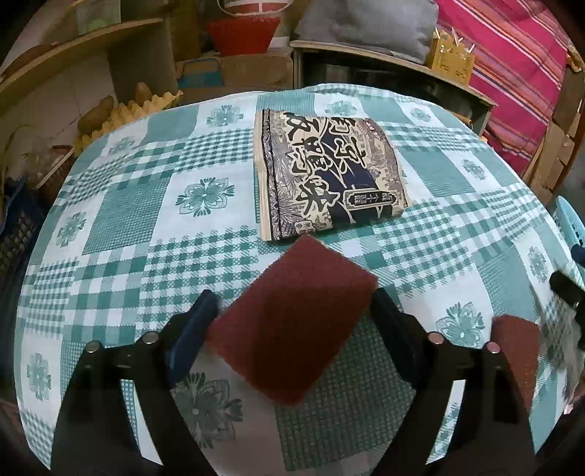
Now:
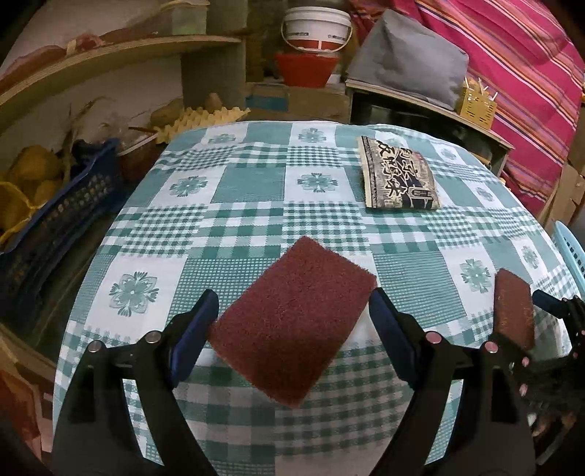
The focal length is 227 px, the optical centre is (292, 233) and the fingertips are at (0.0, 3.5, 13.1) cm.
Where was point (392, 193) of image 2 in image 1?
[311, 209]
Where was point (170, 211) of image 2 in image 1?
[53, 270]
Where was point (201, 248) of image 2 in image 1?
[70, 327]
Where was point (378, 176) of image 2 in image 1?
[281, 180]
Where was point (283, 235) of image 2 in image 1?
[139, 307]
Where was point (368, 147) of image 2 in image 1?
[268, 127]
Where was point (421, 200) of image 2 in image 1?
[370, 210]
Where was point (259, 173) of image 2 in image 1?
[138, 194]
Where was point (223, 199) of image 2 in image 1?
[93, 247]
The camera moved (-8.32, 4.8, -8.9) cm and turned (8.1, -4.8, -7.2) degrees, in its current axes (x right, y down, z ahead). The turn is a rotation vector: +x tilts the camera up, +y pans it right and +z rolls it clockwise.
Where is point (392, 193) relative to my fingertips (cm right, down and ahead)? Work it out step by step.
Match in image 1: (311, 209)
Lens distortion: too large to triangulate
Estimated depth ≈ 22.0 cm
Right of the camera ≈ 10.6 cm
Down from the camera ≈ -4.1 cm
From the fingertips = (right, down, depth) - fingertips = (10.6, -4.1, 22.0) - (0.0, 3.5, 13.1) = (10.6, -7.6, 8.9) cm
Between the fingers? no
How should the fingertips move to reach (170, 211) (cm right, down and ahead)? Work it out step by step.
Match in image 1: (53, 270)
Lens distortion: too large to triangulate
Estimated depth ≈ 21.8 cm
Right of the camera ≈ -13.1 cm
Down from the camera ≈ -2.4 cm
From the fingertips = (right, down, depth) - fingertips = (-13.1, -2.4, 21.8) - (0.0, 3.5, 13.1) = (-13.1, -5.9, 8.7) cm
Between the fingers? no
